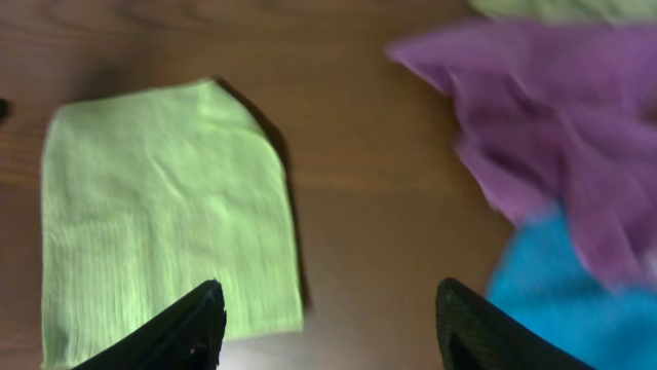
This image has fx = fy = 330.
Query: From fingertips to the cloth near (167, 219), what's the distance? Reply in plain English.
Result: About 0.344 m from the cloth near (167, 219).
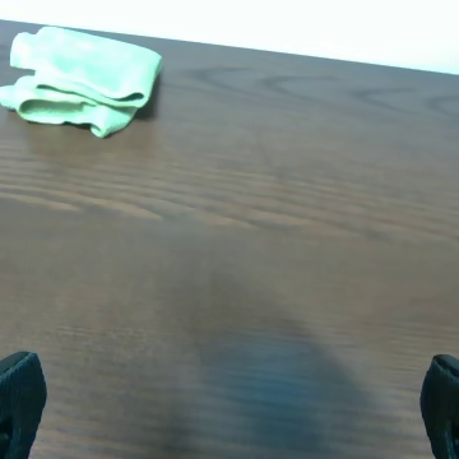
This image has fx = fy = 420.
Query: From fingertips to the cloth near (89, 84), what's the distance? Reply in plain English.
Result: About 0.348 m from the cloth.
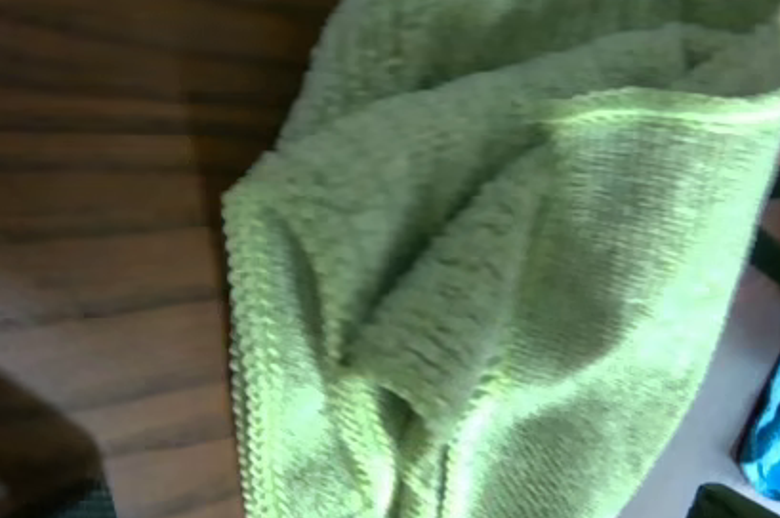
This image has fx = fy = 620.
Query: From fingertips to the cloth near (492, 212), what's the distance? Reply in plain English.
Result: About 0.051 m from the cloth near (492, 212).
